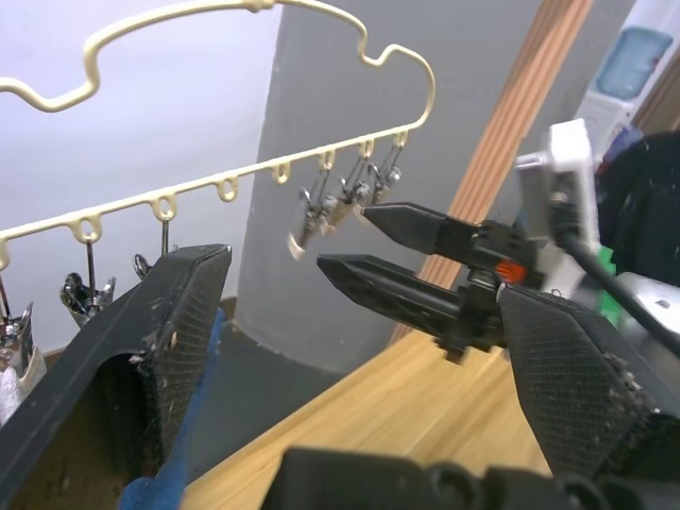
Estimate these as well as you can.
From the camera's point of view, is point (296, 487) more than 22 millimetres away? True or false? true
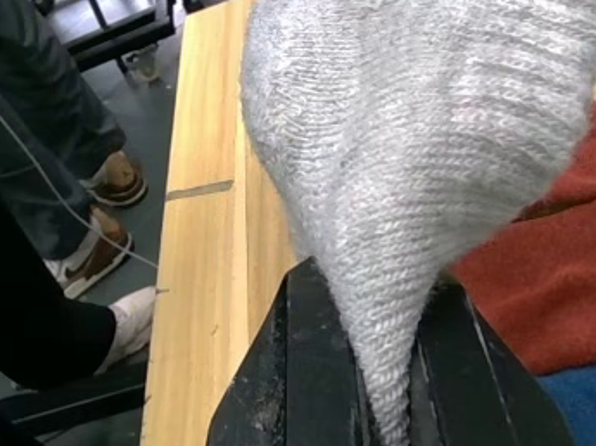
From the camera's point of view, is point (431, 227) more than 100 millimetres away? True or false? false
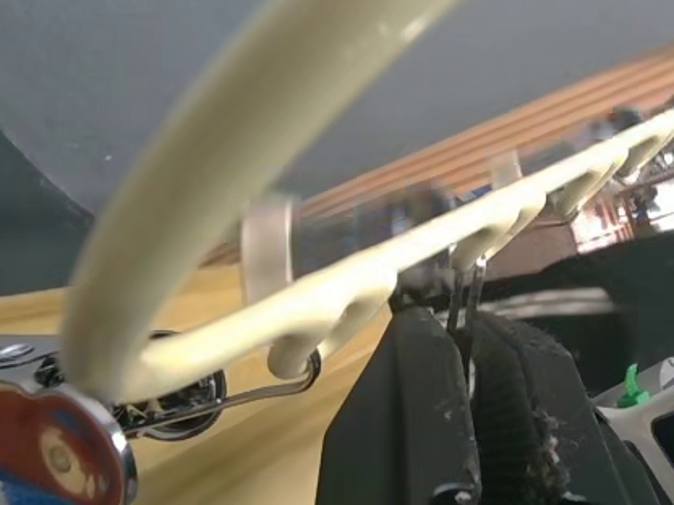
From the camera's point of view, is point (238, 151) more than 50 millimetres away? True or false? true
